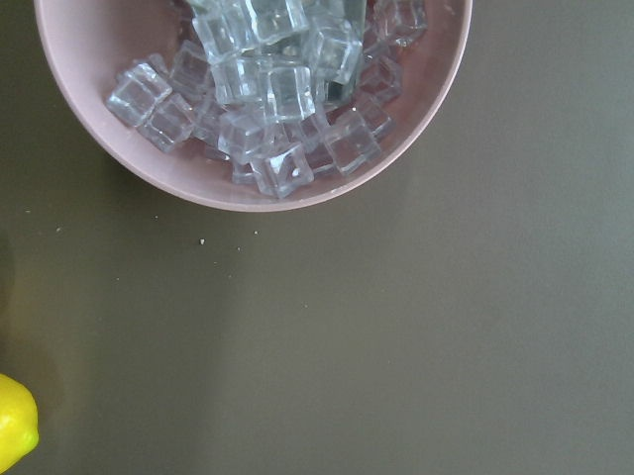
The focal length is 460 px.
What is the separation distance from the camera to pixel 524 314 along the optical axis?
0.322m

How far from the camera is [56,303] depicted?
0.321 m

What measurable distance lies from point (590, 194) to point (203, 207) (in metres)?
0.266

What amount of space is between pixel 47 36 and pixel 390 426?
12.34 inches

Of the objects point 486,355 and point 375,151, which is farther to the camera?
point 486,355

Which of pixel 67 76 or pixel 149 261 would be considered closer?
pixel 67 76

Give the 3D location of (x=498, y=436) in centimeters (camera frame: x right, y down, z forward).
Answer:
(13.0, 14.5, 33.0)

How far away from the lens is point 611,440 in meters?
0.330

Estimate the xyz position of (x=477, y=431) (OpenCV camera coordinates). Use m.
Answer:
(0.115, 0.142, 0.330)

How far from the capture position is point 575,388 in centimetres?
32.7

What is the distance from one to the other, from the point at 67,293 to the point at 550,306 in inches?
13.31

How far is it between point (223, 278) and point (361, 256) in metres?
0.097

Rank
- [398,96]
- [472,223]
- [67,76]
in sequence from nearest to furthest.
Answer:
[67,76] → [398,96] → [472,223]

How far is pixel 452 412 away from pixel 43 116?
351 mm

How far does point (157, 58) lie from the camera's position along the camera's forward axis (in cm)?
26.2

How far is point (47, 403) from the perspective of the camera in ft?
1.075

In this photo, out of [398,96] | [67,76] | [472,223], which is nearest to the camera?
[67,76]

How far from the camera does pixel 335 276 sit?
0.319 m

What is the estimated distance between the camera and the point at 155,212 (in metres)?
0.315

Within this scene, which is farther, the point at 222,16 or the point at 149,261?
the point at 149,261

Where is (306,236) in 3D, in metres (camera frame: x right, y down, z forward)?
(-0.008, 0.000, 0.317)

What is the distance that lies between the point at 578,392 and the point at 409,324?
0.432 feet

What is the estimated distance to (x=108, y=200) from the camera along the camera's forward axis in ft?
1.030
